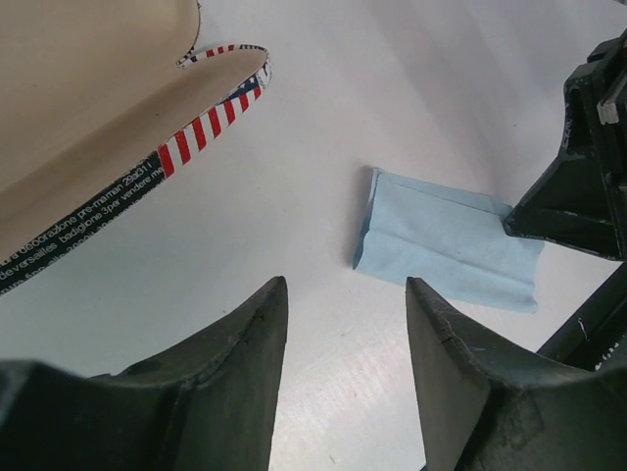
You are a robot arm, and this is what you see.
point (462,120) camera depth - 27.7 cm
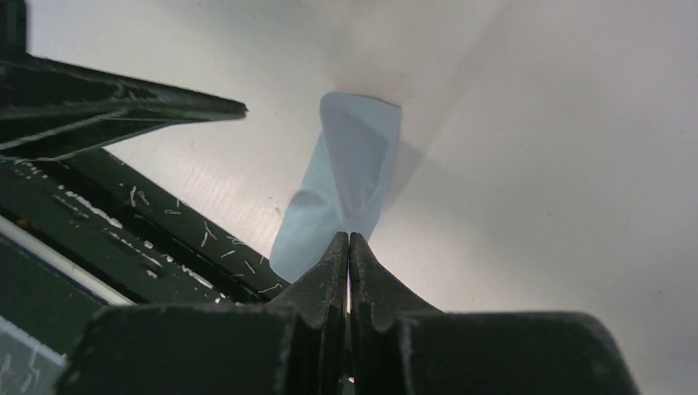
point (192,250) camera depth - 27.1 cm
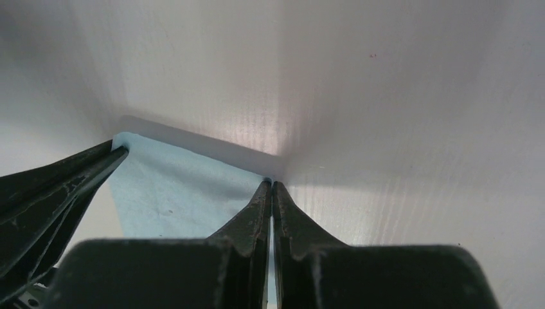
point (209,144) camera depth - 15.4 cm
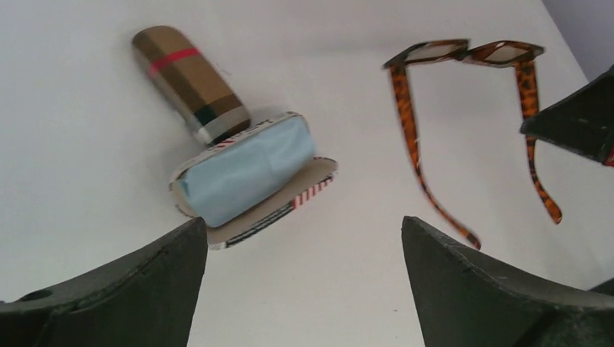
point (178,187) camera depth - 33.7 cm
